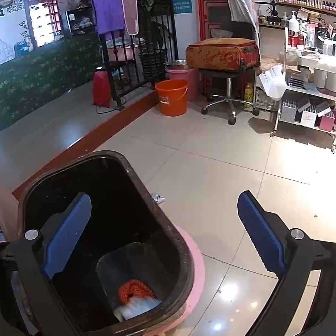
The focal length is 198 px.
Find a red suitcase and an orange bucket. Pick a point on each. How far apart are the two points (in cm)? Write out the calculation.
Red suitcase: at (222, 54), depth ≈ 124.9 cm
Orange bucket: at (172, 97), depth ≈ 160.1 cm
Difference in the image plane ≈ 42.2 cm
Depth difference = 160.1 − 124.9 = 35.2 cm
Total distance = √(difference in the image plane² + depth difference²) = √(42.2² + 35.2²) = 55.0 cm
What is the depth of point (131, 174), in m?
0.284
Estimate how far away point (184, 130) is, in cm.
150.1
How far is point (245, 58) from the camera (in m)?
1.208
